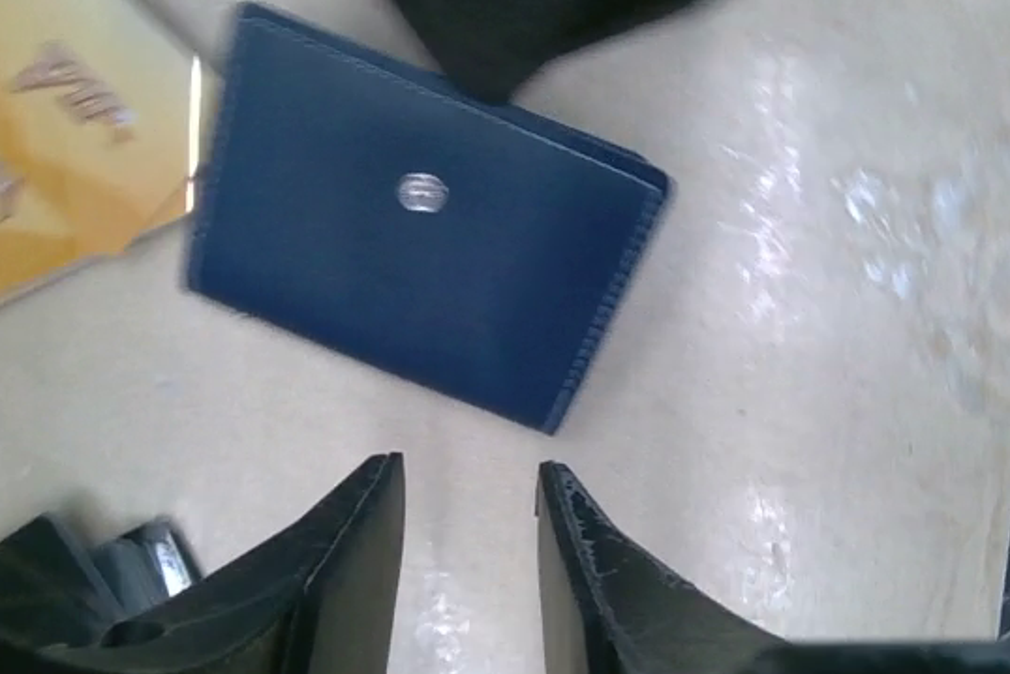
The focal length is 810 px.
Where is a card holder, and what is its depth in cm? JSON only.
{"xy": [425, 224], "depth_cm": 18.7}
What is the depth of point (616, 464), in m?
0.221
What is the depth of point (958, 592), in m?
0.222
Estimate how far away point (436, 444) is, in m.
0.221
